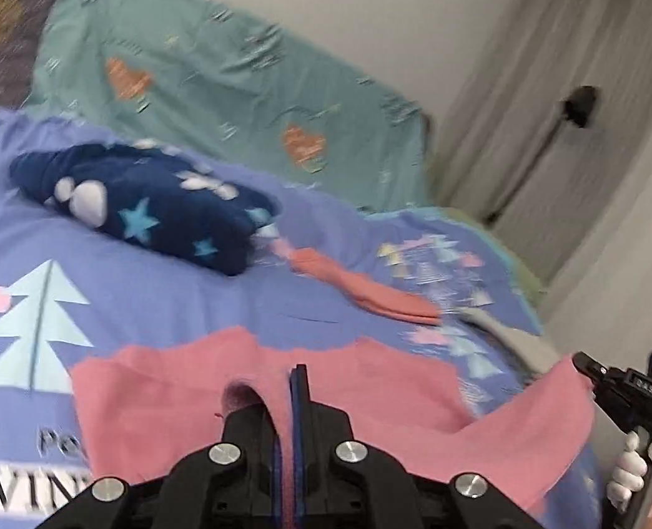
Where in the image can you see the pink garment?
[356,411]

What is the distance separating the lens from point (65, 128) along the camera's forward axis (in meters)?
0.581

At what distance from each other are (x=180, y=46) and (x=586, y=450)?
1.474 meters

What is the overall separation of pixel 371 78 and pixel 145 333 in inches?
50.83

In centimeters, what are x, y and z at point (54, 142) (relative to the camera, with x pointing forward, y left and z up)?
(53.1, 47.0, 22.4)

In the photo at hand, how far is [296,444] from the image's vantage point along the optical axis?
8.3 centimetres

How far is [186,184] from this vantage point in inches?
18.32

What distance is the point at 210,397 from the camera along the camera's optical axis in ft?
0.949

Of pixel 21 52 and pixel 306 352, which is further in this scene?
pixel 21 52

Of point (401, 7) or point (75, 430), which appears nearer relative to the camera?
point (75, 430)

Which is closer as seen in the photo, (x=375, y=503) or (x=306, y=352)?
(x=375, y=503)

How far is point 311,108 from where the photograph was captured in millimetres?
1197

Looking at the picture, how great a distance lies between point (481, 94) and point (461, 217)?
0.674 metres

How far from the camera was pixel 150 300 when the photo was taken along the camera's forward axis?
0.351 meters

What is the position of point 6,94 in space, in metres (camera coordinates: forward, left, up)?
(0.643, 0.781, 0.445)

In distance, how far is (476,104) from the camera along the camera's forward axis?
1640mm

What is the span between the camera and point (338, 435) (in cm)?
8.7

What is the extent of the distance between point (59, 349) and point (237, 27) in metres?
1.083
